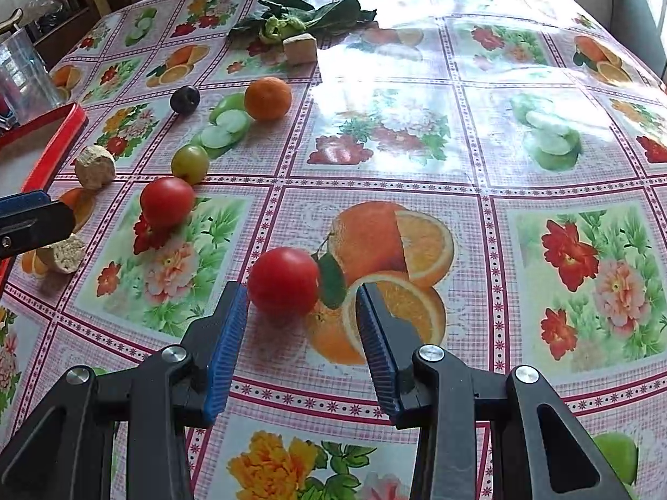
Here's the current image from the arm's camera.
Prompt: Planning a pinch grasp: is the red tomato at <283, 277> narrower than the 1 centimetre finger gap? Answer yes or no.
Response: no

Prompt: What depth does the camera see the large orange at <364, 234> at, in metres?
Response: It's about 0.171 metres away.

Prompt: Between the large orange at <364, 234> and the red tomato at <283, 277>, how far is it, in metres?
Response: Close to 0.057 metres.

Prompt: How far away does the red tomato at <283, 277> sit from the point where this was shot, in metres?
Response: 0.134 metres, roughly.

